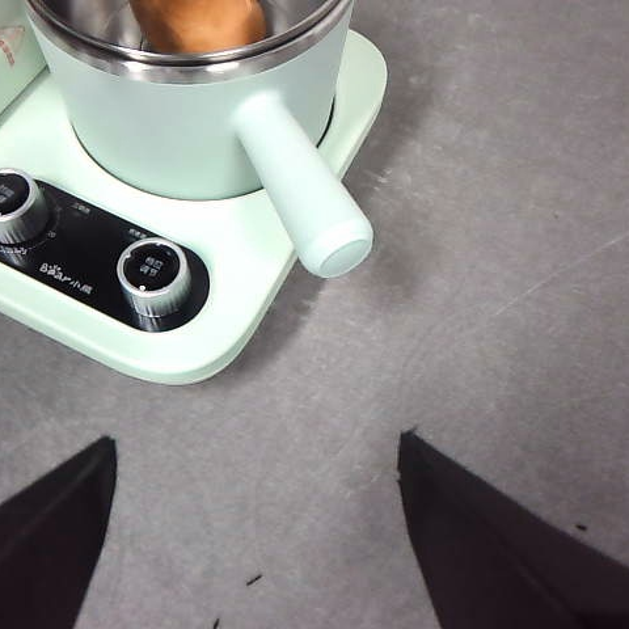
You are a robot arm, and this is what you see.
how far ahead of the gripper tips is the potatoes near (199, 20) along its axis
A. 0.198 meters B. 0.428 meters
A
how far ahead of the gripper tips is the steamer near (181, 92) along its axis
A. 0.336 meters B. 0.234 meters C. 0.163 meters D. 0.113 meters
C
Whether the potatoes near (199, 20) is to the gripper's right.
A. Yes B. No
B
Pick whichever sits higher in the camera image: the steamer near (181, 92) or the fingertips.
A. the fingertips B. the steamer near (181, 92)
B
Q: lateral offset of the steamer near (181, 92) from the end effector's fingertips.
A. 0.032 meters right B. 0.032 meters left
B
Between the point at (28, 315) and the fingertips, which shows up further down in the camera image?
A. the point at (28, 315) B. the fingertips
B
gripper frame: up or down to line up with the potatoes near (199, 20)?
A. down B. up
B
